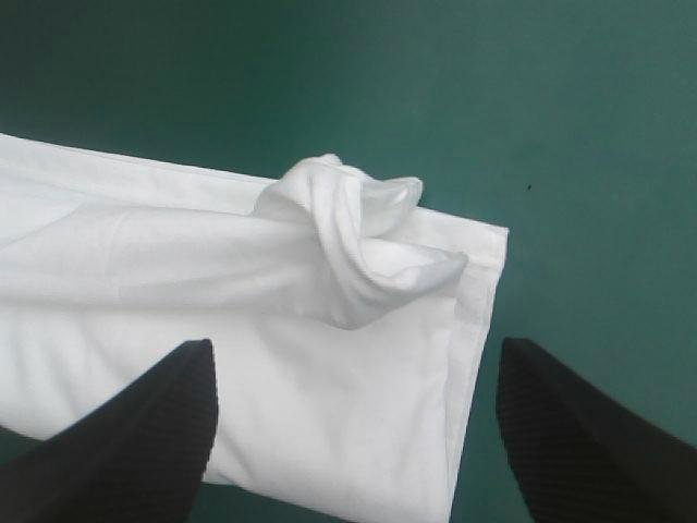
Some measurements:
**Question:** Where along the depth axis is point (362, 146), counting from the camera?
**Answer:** 0.280 m or so.

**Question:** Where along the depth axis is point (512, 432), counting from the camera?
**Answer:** 0.112 m or so.

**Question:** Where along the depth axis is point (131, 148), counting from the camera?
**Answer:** 0.303 m or so.

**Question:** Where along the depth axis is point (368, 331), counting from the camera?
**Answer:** 0.270 m or so.

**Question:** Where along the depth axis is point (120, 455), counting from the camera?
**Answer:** 0.077 m or so.

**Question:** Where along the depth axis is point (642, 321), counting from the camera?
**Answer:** 0.250 m or so.

